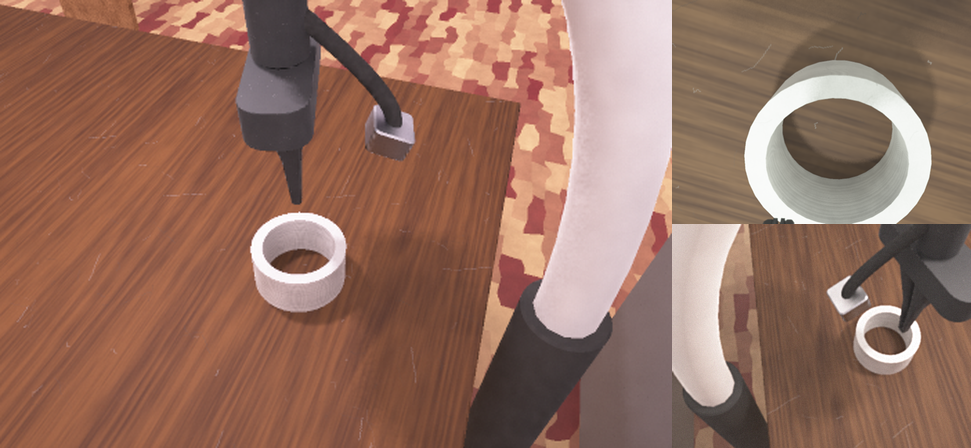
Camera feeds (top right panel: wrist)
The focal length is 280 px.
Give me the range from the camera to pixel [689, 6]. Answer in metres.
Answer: It's roughly 0.175 m from the lens.
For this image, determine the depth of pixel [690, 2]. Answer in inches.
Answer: Roughly 6.8 in.
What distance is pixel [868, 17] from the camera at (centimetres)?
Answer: It's 17.1 cm away.
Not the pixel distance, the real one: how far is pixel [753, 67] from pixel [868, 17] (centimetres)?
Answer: It comes to 7.9 cm.
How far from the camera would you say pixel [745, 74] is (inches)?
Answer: The depth is 7.3 in.
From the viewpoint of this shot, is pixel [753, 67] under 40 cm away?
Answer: yes
